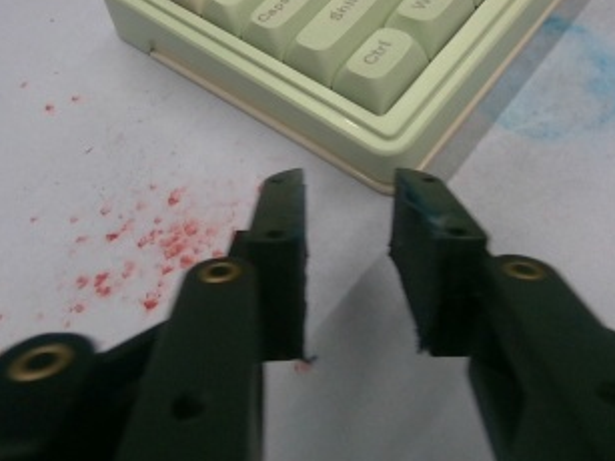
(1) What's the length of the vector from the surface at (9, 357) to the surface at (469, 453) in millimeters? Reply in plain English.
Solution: I'd say 94 mm.
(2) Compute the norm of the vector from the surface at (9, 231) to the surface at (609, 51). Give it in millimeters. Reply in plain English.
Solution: About 214 mm apart.
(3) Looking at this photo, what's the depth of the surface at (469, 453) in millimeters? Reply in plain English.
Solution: Maybe 99 mm.
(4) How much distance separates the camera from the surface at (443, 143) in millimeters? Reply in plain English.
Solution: I'd estimate 131 mm.
